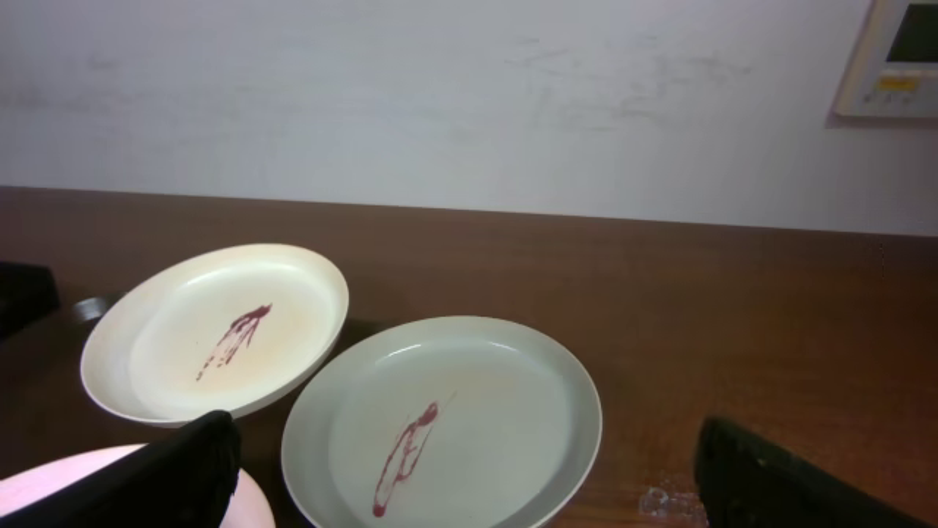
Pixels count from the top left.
Q: Find the depth of the back plate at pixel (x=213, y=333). Reply in plain English.
A: Looking through the camera, the back plate is about 0.373 metres away.
Q: In the left-right direction, how far is the back plate from the fingers? Reply in plain English.
A: The left-right offset of the back plate with respect to the end effector is 0.200 metres to the left.
